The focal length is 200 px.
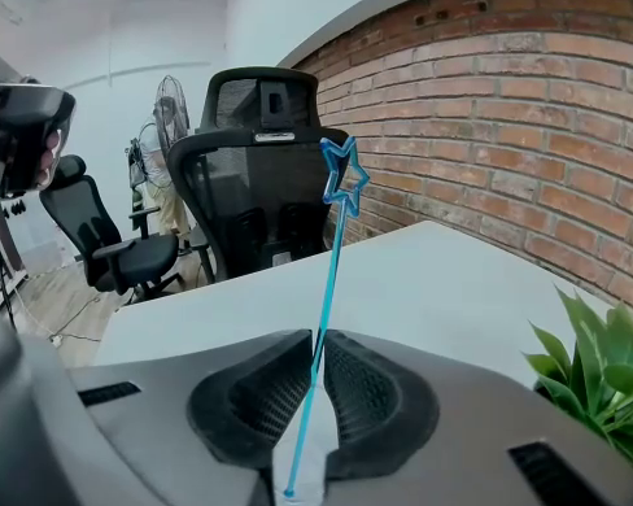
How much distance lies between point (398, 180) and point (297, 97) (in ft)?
1.374

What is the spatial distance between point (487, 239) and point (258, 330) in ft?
1.898

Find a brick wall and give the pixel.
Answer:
(525, 79)

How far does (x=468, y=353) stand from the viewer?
0.195 m

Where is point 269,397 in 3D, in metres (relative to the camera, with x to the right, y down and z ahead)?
(-0.021, 0.065, 0.077)

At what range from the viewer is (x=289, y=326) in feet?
0.841

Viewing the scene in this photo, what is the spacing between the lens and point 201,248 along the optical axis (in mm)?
741

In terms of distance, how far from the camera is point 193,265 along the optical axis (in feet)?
5.686

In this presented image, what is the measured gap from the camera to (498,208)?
38.2 centimetres

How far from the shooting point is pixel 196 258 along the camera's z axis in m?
1.833

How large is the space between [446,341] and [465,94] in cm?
57.7

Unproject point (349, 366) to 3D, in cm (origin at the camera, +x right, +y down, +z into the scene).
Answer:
(1.6, 5.5, 8.8)

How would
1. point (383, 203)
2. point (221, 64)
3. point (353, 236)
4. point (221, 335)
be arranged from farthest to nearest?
1. point (221, 64)
2. point (353, 236)
3. point (383, 203)
4. point (221, 335)

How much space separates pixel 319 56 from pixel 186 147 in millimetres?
850

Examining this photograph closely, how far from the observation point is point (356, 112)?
668 mm

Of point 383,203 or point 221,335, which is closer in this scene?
point 221,335

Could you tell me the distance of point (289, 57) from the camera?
2.354 ft

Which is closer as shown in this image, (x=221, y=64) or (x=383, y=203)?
(x=383, y=203)
